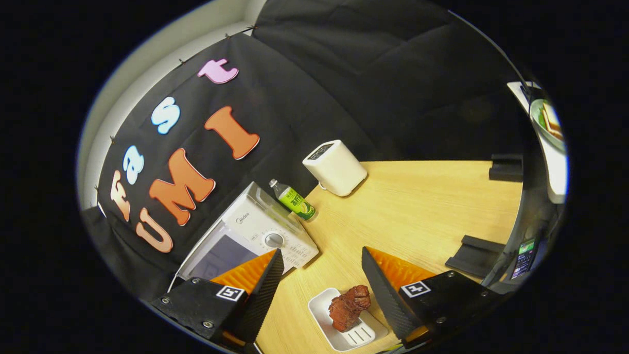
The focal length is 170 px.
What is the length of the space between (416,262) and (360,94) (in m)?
0.871

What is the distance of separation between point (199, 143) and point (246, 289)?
852 mm

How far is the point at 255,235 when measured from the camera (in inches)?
12.28

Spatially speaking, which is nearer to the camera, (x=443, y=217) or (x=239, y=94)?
(x=443, y=217)

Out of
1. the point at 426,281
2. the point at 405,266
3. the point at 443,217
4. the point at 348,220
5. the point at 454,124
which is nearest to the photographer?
the point at 426,281

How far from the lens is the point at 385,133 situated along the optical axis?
84.2 cm

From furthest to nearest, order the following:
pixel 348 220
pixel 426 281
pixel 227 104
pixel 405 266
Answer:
pixel 227 104, pixel 348 220, pixel 405 266, pixel 426 281

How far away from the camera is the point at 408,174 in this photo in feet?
1.209

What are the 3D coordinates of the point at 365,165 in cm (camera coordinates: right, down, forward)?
(19.6, -4.9, 60.2)

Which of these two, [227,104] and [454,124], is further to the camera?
[227,104]

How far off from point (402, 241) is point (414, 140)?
715 mm

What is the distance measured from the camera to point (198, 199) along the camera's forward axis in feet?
2.219

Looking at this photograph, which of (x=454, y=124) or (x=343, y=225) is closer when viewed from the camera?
(x=343, y=225)

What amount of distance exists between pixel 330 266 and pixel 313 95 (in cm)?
92.7

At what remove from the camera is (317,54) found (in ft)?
2.199

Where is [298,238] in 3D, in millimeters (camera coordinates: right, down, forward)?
(-36, 157, 345)

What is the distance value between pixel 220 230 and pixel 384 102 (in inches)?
35.07

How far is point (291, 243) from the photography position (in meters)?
0.337

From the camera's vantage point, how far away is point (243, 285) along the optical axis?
78 mm

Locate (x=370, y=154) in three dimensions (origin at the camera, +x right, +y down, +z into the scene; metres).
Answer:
(0.353, -0.162, 0.973)

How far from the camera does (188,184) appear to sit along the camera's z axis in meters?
0.652

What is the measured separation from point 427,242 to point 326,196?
1.575ft

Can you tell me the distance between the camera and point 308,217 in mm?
562
